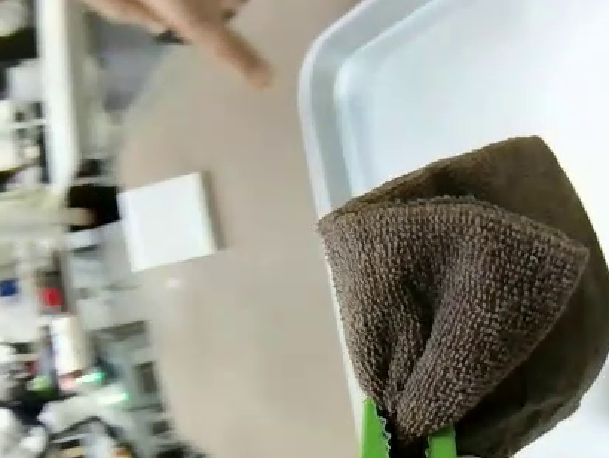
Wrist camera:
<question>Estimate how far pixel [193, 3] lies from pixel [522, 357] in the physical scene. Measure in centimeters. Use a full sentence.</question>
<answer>The distance separating pixel [522, 357] and pixel [193, 3] is roughly 19.4 centimeters.</answer>
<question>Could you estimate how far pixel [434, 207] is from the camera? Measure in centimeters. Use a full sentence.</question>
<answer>Pixel [434, 207] sits 12.2 centimeters from the camera.</answer>
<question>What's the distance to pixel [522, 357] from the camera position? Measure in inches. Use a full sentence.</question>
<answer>Measured from the camera, pixel [522, 357] is 4.6 inches away.</answer>
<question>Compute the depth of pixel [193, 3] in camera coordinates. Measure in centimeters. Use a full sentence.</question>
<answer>Pixel [193, 3] is at a depth of 22.2 centimeters.</answer>
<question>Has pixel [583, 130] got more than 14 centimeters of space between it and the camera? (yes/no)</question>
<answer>yes</answer>
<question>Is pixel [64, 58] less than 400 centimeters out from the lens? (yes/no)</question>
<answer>yes</answer>
